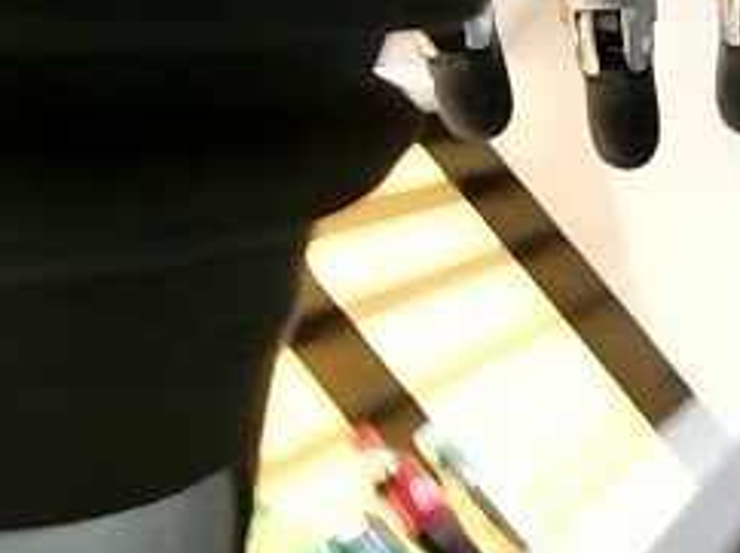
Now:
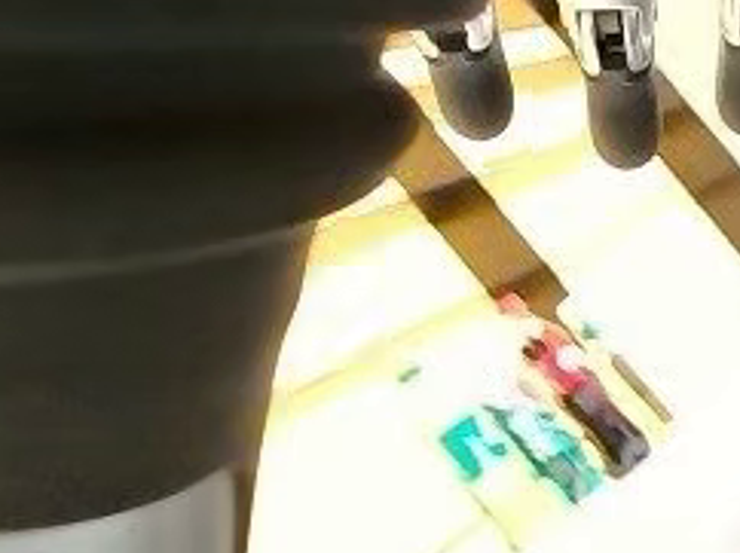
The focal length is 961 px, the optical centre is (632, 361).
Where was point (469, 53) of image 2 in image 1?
on the gripper
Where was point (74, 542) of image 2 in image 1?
on the gripper
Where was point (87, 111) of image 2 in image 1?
on the gripper
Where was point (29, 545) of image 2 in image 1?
on the gripper
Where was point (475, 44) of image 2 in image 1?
on the gripper
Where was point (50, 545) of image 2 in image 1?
on the gripper
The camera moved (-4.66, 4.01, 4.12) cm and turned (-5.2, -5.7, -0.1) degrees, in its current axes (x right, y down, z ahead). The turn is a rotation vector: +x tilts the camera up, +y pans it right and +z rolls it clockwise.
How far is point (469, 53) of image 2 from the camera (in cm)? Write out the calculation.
In image 1: it moves with the camera, so can't triangulate
Depth ≈ 16.7 cm
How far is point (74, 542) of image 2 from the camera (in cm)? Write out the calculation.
In image 1: it moves with the camera, so can't triangulate
Depth ≈ 6.4 cm
